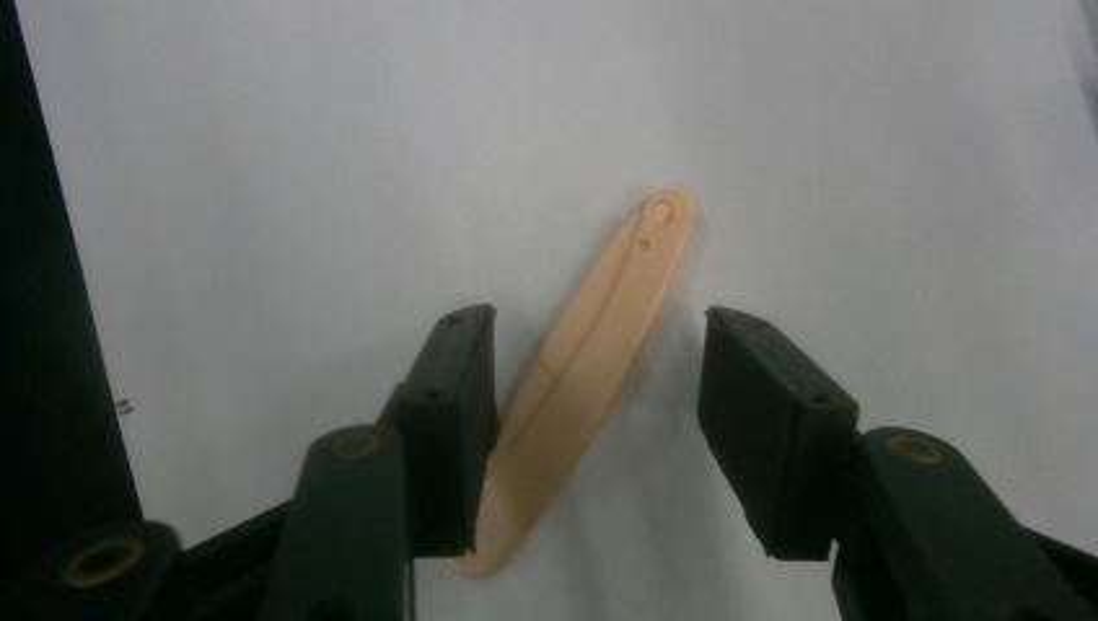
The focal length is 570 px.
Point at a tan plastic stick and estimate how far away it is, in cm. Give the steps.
Position in the image: (583, 376)
Edge pixels: (463, 574), (680, 189)
Size in pixels = sqrt((680 - 463)^2 + (574 - 189)^2) = 442 px
Physical size ≈ 8.6 cm
Depth = focal length * physical size / size in pixels = 570 * 8.6 / 442 = 11.1 cm
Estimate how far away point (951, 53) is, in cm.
11.8
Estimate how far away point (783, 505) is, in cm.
7.0
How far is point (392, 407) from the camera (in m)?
0.068
